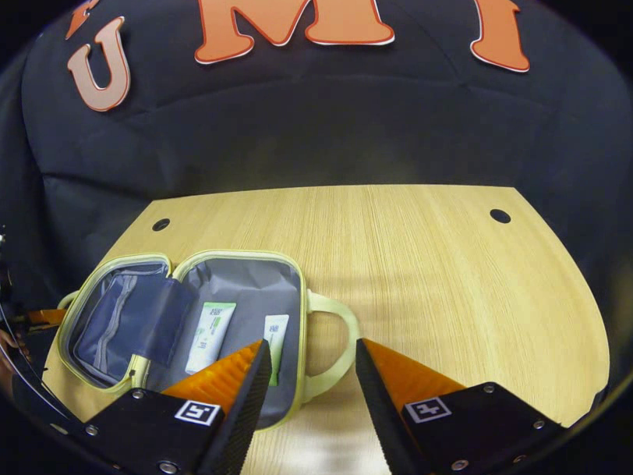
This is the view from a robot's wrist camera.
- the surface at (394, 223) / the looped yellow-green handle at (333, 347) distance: 288 millimeters
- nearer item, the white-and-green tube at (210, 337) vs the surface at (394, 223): the white-and-green tube at (210, 337)
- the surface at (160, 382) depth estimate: 219 millimeters
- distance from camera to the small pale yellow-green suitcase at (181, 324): 297 millimeters
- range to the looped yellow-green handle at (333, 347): 302 millimeters
